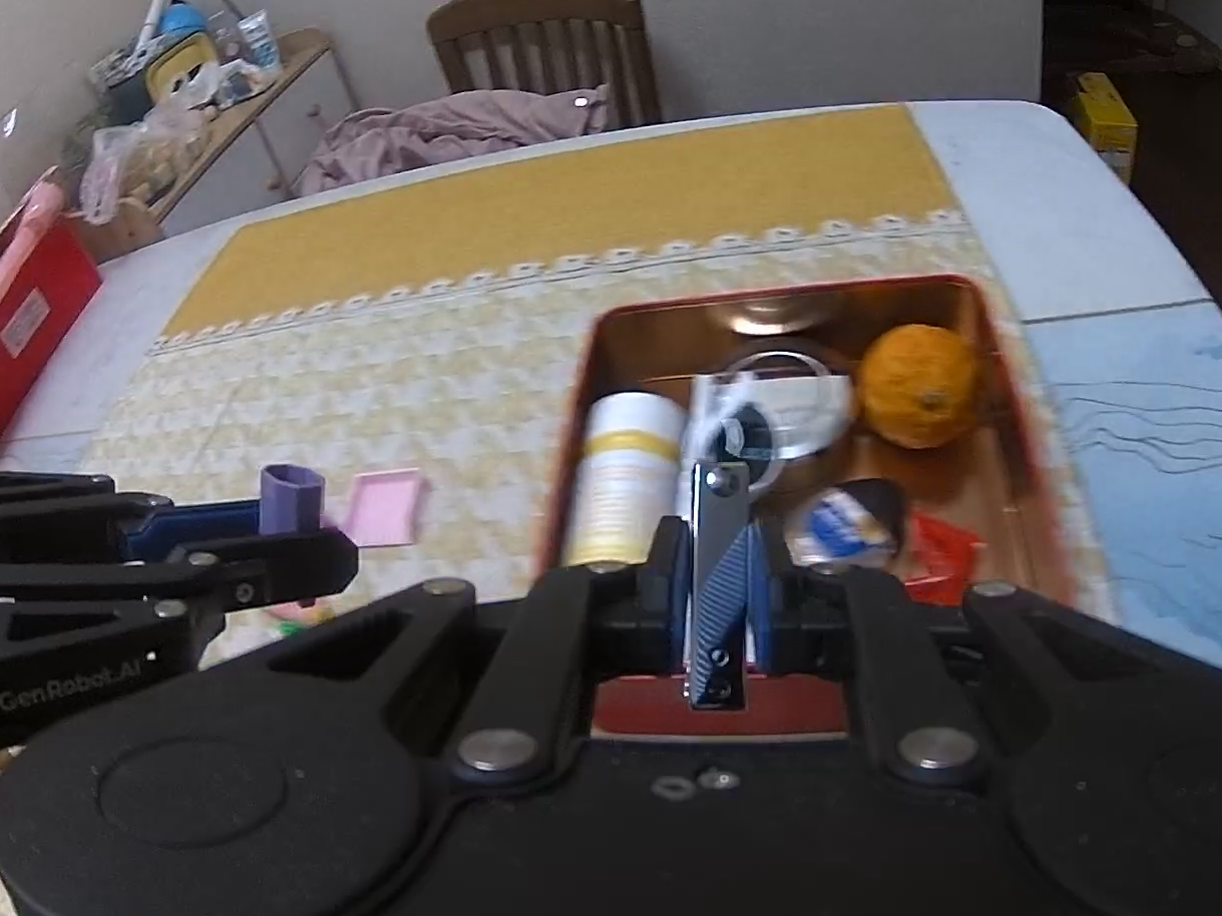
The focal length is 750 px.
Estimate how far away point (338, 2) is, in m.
1.113
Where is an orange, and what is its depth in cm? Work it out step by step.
Location: (917, 372)
Endpoints: (918, 324), (918, 450)
Apparent span = 450 − 324 = 126 px
True span ≈ 5.4 cm
Depth = focal length × true span ÷ apparent span = 750 × 5.4 ÷ 126 = 32.1 cm
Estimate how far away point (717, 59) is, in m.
1.240
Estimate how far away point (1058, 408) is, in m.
0.346
